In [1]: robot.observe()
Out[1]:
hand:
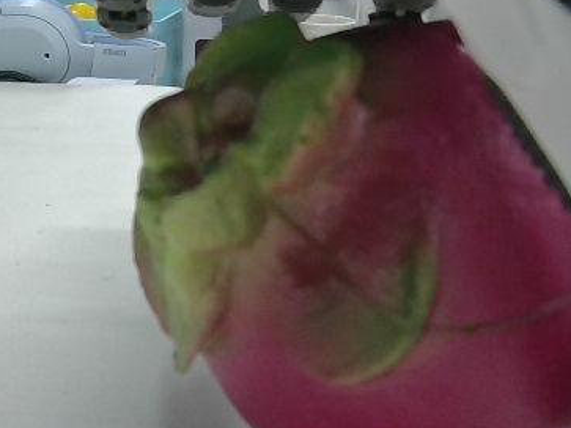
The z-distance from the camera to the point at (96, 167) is 14.7 inches.
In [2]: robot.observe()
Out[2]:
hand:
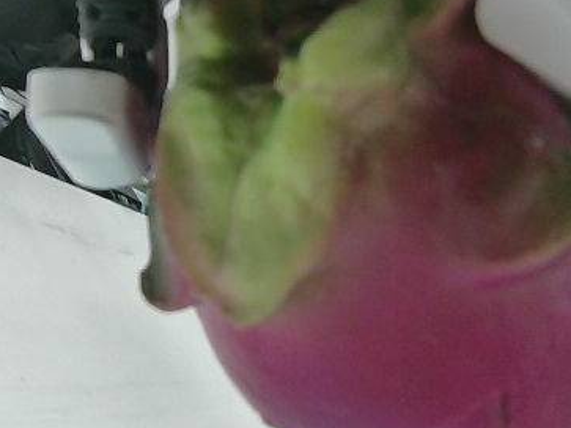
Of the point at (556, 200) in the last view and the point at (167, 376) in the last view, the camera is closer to the point at (556, 200) in the last view.
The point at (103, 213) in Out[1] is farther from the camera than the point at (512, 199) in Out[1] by 8.2 inches.
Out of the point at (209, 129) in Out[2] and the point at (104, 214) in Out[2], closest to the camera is the point at (209, 129) in Out[2].
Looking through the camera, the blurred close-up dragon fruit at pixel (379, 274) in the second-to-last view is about 4.4 inches away.
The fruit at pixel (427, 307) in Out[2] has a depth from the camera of 3.9 inches.
